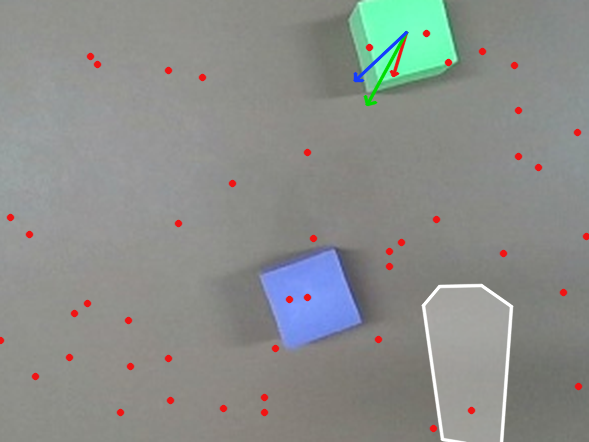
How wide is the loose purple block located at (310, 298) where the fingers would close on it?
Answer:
6.0 cm
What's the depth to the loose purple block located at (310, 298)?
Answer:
58.1 cm
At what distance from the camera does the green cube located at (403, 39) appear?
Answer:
56.9 cm
